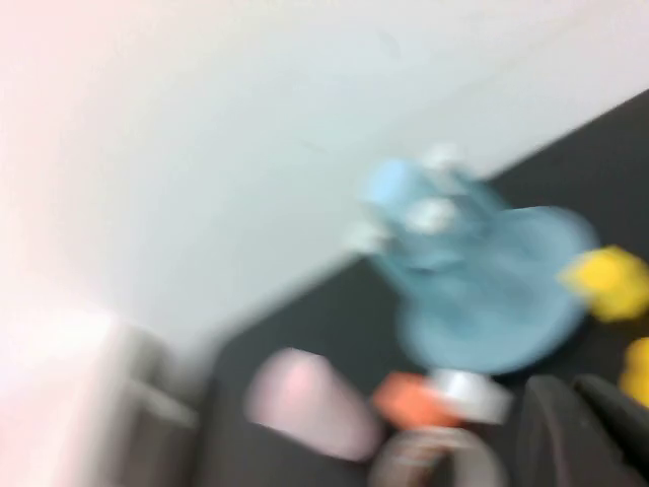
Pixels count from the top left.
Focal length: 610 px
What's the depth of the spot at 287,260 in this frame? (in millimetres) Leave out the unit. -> 849
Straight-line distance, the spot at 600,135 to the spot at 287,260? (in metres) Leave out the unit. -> 0.430
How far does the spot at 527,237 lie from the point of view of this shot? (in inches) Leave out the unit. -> 20.4
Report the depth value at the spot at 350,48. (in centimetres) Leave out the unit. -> 61.3
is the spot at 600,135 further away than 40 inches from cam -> no
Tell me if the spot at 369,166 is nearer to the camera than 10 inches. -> no
